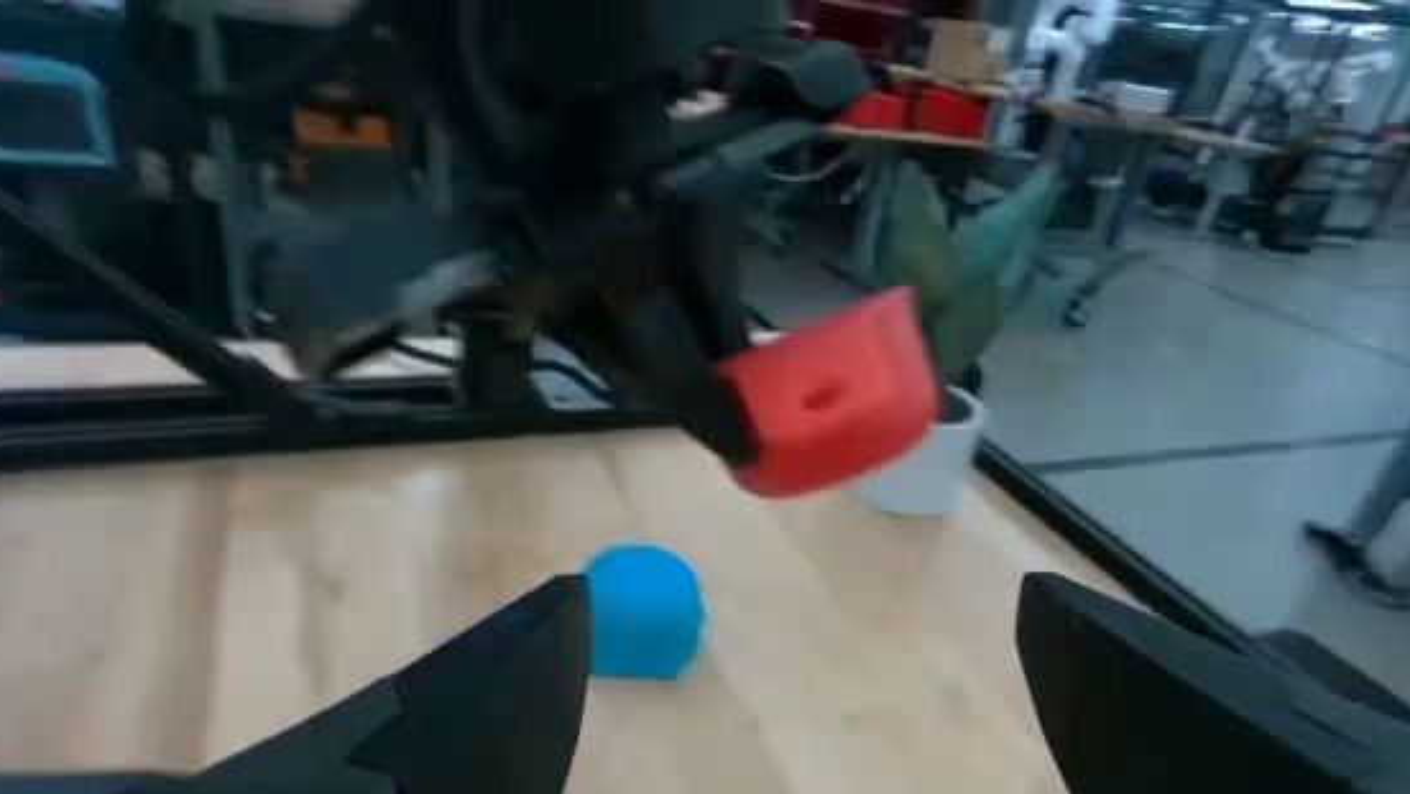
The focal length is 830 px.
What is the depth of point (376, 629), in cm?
41.8
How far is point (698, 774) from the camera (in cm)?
37.1
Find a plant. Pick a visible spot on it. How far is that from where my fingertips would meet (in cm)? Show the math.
Where the fingertips would meet: at (800, 604), depth ~ 10.9 cm
Plant: at (948, 264), depth ~ 50.9 cm
Ahead = object depth - fingertip depth = 50.9 - 10.9 = 40.0 cm
Right of the fingertips ~ 13.0 cm
Down from the fingertips ~ -14.1 cm
Straight-line distance = sqrt(ahead**2 + right**2 + down**2) = sqrt(40.0**2 + 13.0**2 + (-14.1)**2) = 44.4 cm
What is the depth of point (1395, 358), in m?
4.062
